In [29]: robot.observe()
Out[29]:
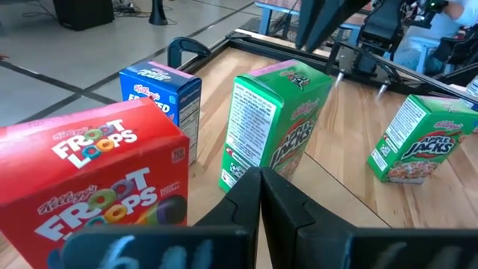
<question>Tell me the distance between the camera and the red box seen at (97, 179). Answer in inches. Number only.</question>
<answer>3.6</answer>
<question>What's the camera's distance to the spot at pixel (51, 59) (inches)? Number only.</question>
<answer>91.3</answer>
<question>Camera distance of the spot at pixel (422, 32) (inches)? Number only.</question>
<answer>65.1</answer>
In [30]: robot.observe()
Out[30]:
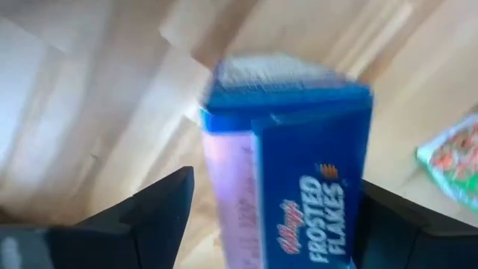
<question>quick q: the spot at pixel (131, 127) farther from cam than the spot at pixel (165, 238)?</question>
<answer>Yes.</answer>
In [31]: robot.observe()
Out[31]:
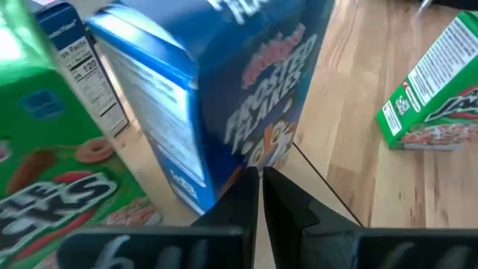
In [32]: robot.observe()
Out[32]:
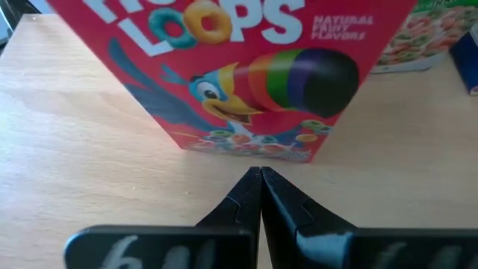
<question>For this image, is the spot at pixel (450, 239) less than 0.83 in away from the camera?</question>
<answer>No.</answer>
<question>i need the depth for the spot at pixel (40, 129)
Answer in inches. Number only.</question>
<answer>6.0</answer>
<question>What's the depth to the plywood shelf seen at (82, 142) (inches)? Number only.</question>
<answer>5.8</answer>
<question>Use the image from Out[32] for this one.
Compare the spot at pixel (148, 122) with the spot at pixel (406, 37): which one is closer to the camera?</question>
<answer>spot at pixel (406, 37)</answer>
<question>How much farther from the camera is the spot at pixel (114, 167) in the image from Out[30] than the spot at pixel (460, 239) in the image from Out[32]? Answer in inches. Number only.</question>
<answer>6.3</answer>
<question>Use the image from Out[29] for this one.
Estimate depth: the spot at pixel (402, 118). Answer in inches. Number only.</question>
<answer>12.3</answer>
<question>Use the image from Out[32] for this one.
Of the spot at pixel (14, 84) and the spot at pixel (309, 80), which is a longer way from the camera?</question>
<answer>spot at pixel (14, 84)</answer>
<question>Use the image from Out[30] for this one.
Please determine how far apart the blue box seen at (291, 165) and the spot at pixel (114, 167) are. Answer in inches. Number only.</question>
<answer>7.1</answer>
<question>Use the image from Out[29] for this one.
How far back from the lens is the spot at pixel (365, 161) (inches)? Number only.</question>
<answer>15.0</answer>
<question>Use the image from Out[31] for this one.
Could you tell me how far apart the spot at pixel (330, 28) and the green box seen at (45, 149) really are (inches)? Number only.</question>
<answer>15.6</answer>
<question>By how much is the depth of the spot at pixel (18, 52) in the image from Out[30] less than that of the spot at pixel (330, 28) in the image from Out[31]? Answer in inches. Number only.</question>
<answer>8.2</answer>
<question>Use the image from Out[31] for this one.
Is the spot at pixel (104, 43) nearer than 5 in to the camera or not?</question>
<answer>Yes.</answer>
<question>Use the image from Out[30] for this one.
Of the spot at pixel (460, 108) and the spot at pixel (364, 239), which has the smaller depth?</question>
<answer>spot at pixel (364, 239)</answer>
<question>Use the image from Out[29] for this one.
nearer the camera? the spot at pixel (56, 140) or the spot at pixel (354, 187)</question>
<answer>spot at pixel (56, 140)</answer>
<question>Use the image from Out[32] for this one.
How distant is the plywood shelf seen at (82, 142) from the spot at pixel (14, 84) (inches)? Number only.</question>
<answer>3.0</answer>
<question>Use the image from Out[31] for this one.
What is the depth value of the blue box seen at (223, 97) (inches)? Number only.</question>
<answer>2.6</answer>
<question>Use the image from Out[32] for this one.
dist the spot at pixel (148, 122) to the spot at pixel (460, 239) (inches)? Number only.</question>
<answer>5.7</answer>
